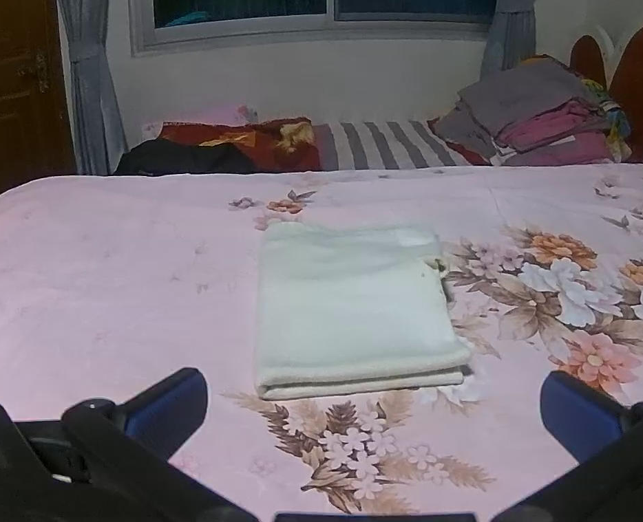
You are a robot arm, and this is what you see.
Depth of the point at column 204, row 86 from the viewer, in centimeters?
The distance from the camera to the point at column 204, row 86 is 210.7 centimeters.

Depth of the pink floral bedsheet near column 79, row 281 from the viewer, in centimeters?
The distance from the camera to the pink floral bedsheet near column 79, row 281 is 55.6 centimeters.

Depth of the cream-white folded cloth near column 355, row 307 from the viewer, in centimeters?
The distance from the camera to the cream-white folded cloth near column 355, row 307 is 46.5 centimeters.

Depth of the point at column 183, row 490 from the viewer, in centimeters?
The distance from the camera to the point at column 183, row 490 is 7.0 centimeters.

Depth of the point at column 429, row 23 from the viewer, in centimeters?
The distance from the camera to the point at column 429, row 23 is 205.2 centimeters.

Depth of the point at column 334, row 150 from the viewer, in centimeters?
The distance from the camera to the point at column 334, row 150 is 186.0 centimeters.

